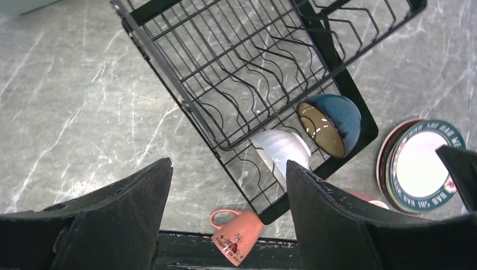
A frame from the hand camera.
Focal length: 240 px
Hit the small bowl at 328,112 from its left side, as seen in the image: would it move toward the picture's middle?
no

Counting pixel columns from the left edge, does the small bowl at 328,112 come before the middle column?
no

